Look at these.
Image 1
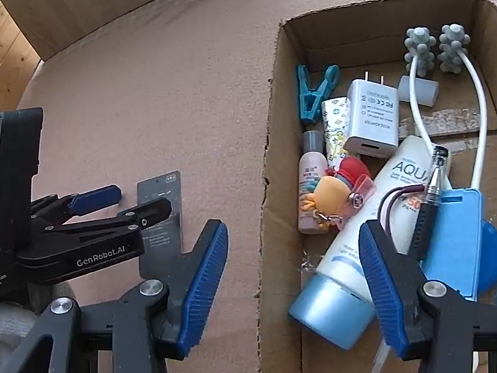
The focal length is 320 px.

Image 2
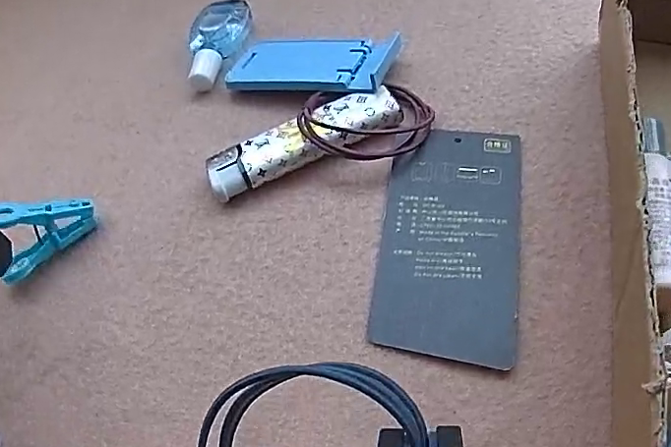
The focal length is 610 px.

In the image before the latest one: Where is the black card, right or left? Left
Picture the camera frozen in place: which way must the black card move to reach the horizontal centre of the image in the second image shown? Left
